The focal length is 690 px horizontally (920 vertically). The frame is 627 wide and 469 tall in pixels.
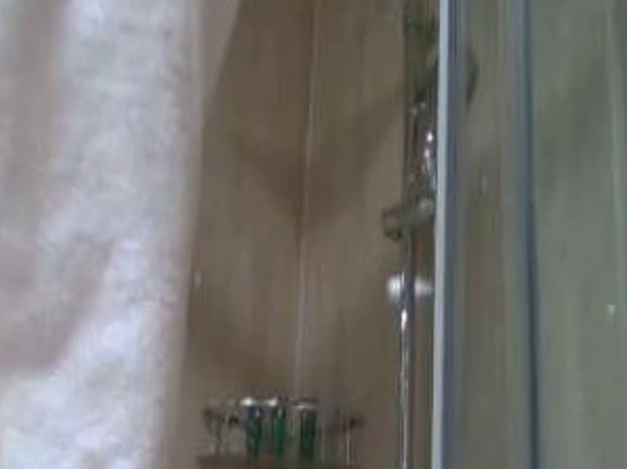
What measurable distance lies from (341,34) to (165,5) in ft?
3.751

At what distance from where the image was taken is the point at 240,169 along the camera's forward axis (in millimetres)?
1403

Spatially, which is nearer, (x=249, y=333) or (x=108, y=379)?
(x=108, y=379)

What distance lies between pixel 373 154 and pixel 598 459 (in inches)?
27.56

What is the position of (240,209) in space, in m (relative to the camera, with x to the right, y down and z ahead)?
(-0.149, -0.036, 1.382)

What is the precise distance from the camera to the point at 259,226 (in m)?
1.395

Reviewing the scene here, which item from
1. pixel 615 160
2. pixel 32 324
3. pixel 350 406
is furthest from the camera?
pixel 350 406

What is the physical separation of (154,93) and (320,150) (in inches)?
43.47

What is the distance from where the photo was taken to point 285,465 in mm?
1213

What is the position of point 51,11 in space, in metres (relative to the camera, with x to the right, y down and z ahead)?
(-0.141, -0.089, 0.372)

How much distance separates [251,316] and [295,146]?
1.036 feet

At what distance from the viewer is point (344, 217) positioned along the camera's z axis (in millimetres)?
1354

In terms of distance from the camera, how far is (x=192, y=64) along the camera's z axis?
1.336ft

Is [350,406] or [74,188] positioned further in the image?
[350,406]

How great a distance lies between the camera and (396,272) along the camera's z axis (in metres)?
1.198

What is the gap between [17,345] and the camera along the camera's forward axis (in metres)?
0.309

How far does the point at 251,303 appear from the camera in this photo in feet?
4.405

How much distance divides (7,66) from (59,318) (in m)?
0.101

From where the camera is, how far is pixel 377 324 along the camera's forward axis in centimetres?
119.7

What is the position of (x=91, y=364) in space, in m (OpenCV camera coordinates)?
(-0.110, 0.048, 0.327)

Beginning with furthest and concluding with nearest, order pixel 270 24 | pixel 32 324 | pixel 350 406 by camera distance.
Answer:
pixel 270 24 → pixel 350 406 → pixel 32 324

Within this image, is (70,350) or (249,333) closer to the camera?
(70,350)

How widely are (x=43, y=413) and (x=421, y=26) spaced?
1134mm
